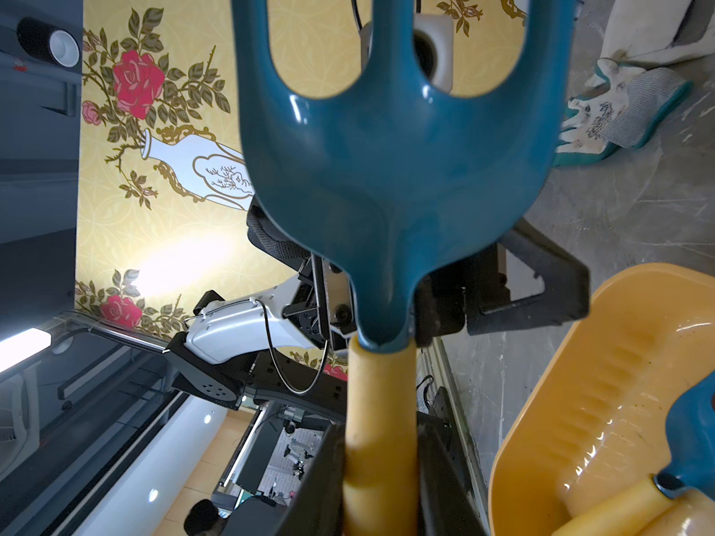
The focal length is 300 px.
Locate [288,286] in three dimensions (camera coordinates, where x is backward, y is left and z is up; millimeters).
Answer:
(-308, 68, -17)

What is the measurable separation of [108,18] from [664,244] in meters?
0.946

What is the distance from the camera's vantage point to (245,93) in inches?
2.51

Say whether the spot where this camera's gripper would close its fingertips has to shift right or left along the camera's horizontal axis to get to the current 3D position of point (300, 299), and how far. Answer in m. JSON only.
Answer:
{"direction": "left", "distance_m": 0.059}

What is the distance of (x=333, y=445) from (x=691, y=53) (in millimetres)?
440

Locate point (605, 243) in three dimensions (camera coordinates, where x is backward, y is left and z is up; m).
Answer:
(-0.303, -0.262, 0.024)

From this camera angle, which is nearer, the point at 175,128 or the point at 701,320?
the point at 701,320

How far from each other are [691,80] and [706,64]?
0.013m

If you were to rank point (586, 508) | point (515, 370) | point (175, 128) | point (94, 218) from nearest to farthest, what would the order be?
point (586, 508) → point (515, 370) → point (175, 128) → point (94, 218)

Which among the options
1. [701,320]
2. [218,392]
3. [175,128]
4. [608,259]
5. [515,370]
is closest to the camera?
[701,320]

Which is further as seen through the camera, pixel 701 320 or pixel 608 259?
pixel 608 259

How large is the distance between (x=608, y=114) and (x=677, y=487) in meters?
0.341

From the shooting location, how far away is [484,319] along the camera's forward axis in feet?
0.452

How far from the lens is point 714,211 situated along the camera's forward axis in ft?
0.698

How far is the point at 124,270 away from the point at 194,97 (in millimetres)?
444

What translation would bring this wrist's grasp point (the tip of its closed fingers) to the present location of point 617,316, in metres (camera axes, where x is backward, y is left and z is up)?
(-0.129, -0.197, 0.016)

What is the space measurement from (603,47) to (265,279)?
0.733 m

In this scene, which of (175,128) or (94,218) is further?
(94,218)

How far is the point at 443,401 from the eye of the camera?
0.534 m

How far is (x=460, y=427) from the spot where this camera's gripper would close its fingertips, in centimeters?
43.8

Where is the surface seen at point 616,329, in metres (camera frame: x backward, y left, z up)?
(-0.229, -0.207, -0.046)

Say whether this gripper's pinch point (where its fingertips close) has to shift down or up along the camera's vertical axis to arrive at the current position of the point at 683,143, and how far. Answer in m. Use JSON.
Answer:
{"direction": "up", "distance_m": 0.156}

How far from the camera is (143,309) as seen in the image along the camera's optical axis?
822 mm

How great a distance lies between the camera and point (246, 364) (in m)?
0.447

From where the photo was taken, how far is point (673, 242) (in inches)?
9.25

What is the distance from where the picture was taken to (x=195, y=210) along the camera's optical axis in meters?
0.721

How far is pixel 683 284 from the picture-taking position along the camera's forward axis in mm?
172
